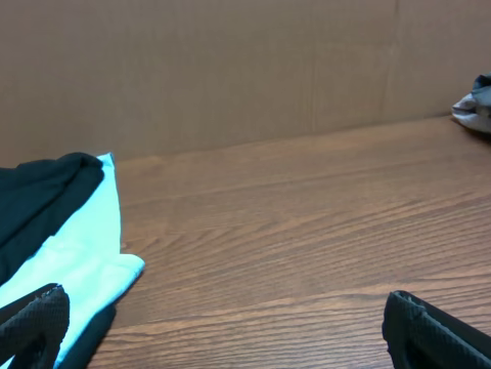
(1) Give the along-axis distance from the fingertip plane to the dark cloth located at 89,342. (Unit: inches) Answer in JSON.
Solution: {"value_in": 4.6}
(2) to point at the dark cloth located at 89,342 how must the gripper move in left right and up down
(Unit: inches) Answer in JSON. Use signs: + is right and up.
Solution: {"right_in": -4.5, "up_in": -6.5}
